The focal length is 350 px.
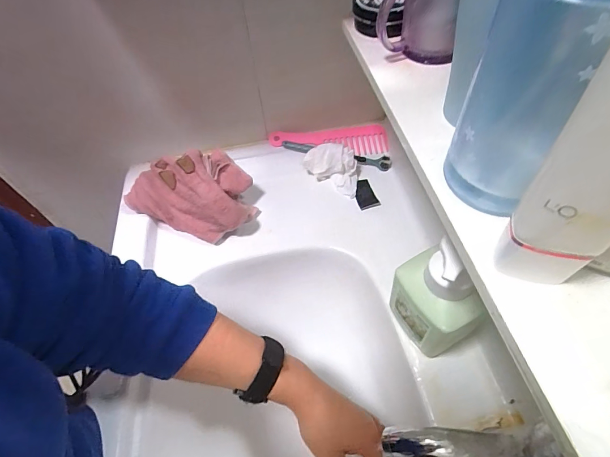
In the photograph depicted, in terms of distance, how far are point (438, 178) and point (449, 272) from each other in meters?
0.081

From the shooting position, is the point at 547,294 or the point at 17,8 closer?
the point at 547,294

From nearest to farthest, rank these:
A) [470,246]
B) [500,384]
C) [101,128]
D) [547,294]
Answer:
[547,294] < [470,246] < [500,384] < [101,128]

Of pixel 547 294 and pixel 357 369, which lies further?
pixel 357 369

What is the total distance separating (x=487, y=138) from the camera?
23.4 cm

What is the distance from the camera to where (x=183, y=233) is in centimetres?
57.9

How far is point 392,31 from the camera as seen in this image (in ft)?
1.245

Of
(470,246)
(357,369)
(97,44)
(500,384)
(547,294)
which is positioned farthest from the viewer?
(357,369)

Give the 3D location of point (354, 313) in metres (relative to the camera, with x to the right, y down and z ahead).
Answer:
(0.076, 0.132, 0.545)

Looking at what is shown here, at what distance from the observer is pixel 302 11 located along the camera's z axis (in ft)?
2.051

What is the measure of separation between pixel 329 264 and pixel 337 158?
175 millimetres

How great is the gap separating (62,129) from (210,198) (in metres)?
0.318

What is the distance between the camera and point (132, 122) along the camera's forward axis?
0.588 metres

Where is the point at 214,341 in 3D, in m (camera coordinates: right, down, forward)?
(-0.083, 0.104, 0.324)

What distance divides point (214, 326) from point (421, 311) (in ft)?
0.685

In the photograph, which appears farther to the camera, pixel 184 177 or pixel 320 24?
pixel 320 24

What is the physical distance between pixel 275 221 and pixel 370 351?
9.99 inches

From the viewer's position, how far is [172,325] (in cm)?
31.0

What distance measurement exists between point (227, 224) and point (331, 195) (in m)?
0.181

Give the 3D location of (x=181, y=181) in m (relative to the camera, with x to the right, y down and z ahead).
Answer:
(-0.180, -0.068, 0.511)

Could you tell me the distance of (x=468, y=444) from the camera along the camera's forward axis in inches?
11.08

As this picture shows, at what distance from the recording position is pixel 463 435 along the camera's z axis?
0.937 ft

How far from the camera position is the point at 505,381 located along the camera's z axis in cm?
39.2
